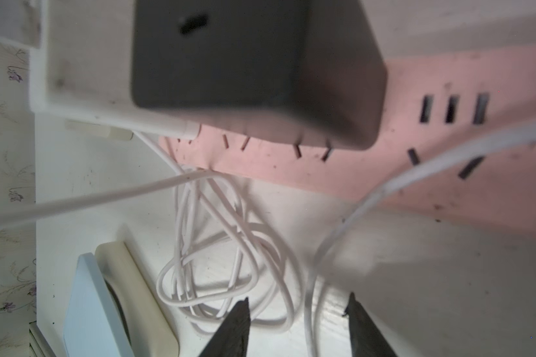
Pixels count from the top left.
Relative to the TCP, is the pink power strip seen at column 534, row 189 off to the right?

Yes.

